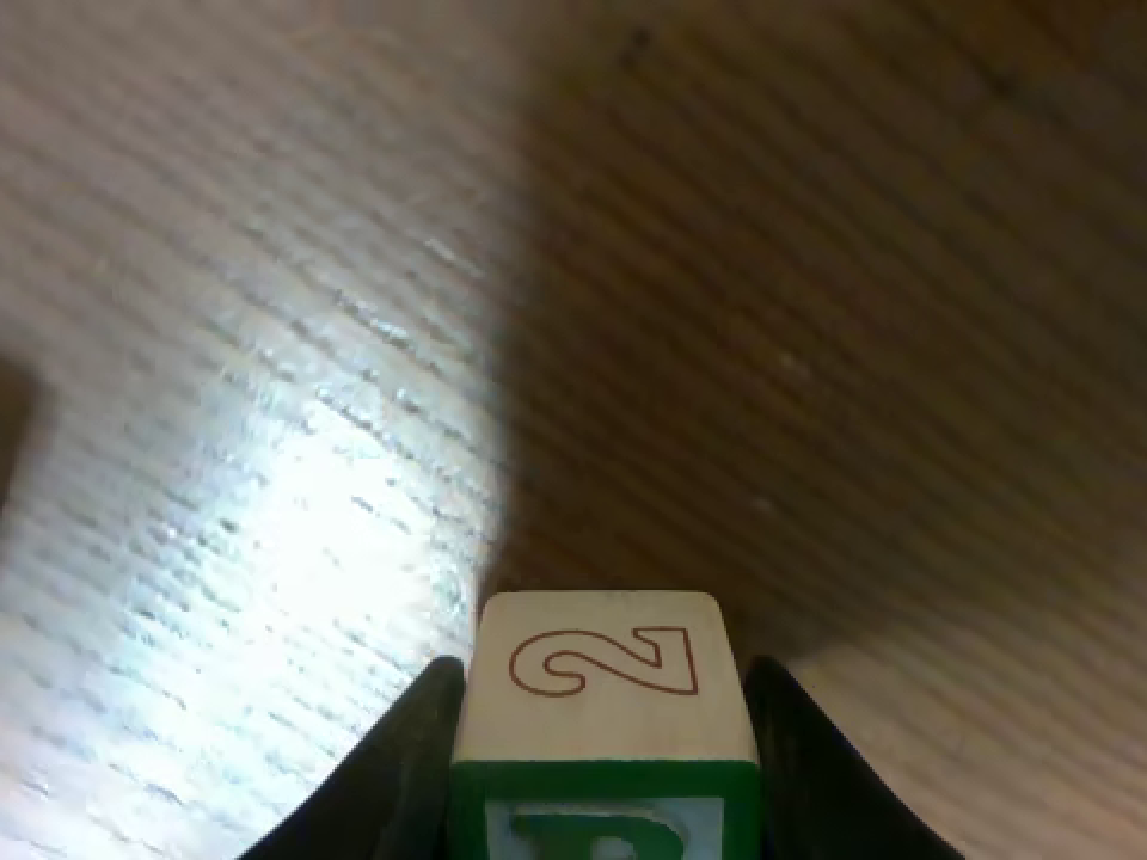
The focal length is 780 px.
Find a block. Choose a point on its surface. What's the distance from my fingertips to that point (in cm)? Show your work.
Where the fingertips would meet: at (581, 705), depth ≈ 9.5 cm
Block: at (608, 751), depth ≈ 7.4 cm
Ahead = object depth - fingertip depth = 7.4 - 9.5 = -2.1 cm
Right of the fingertips ≈ 0.3 cm
Down from the fingertips ≈ -0.3 cm
Straight-line distance = sqrt(ahead^2 + right^2 + down^2) = sqrt((-2.1)^2 + 0.3^2 + (-0.3)^2) = 2.1 cm
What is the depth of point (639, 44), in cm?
7.9
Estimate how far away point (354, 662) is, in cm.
10.4
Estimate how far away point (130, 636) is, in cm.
10.3
